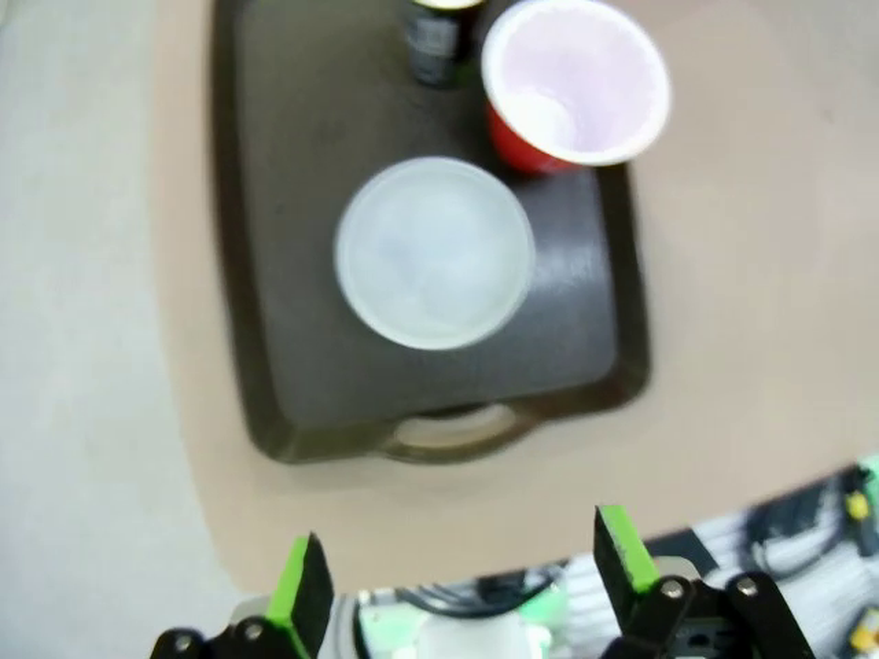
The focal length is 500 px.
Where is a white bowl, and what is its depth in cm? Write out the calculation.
Position in the image: (434, 240)
Edges: (340, 222), (529, 285)
Apparent size = √((529 - 340)² + (285 - 222)²) = 199 px
Physical size ≈ 12.3 cm
Depth = focal length · physical size / apparent size = 500 · 12.3 / 199 = 30.9 cm
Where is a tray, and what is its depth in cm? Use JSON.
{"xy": [322, 106], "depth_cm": 32.1}
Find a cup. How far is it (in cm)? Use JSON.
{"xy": [441, 26], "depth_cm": 23.1}
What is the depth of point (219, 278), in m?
0.311
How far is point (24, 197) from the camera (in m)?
0.318
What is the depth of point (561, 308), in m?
0.343
